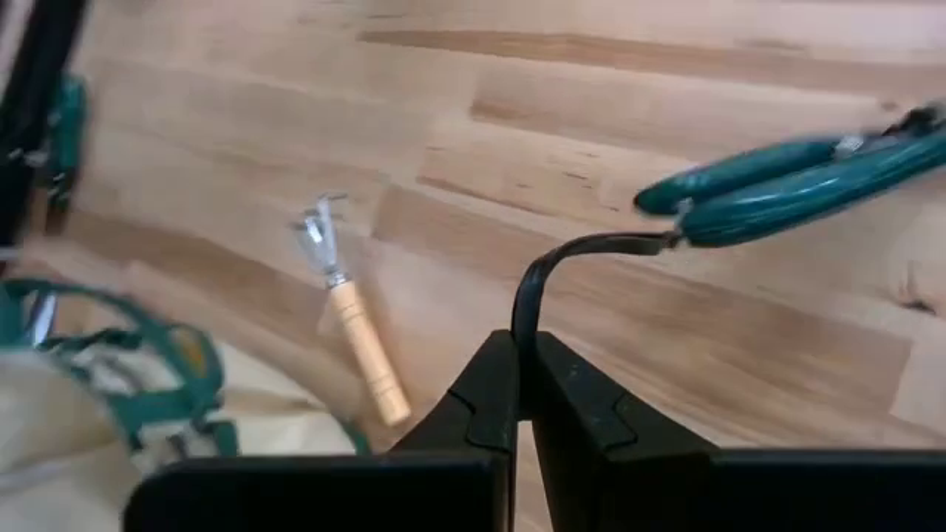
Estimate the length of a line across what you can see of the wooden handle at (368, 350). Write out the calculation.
Physical size ≈ 9.2 cm
Opposite edges: (339, 286), (400, 422)
Size in the image = √((400 − 339)² + (422 − 286)²) = 149 px
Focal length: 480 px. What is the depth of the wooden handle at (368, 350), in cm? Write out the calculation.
Distance from the camera = focal length × physical size ÷ size in the image = 480 × 9.2 ÷ 149 = 29.6 cm
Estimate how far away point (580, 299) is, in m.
0.26
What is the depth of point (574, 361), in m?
0.09
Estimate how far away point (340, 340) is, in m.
0.32
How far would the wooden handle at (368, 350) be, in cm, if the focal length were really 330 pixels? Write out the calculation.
Distance from the camera = focal length × physical size ÷ size in the image = 330 × 9.2 ÷ 149 = 20.4 cm
